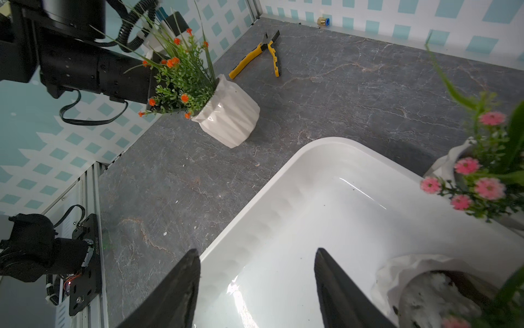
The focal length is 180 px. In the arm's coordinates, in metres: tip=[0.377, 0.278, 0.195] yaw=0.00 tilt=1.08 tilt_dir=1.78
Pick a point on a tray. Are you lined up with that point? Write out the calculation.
Tray: at (342, 201)
Going straight down, the gripper lands at: (309, 278)
Error right in the image ~ 0.058 m
Error up in the image ~ 0.083 m
Image right, in the arm's axes = (cos(yaw), sin(yaw)) = (cos(0.00), sin(0.00)) = (1.000, 0.000)
Image up, in the arm's axes = (-sin(yaw), cos(yaw)) = (0.000, 1.000)
Move = error right * image right + error up * image up = 0.058 * (1.000, 0.000) + 0.083 * (0.000, 1.000) = (0.058, 0.083) m
New position = tip + move = (0.377, 0.278) + (0.058, 0.083) = (0.435, 0.361) m
Distance to move = sqrt(0.058**2 + 0.083**2) = 0.101 m
Lined up (within 0.02 m)? 0.101 >= 0.02, so no
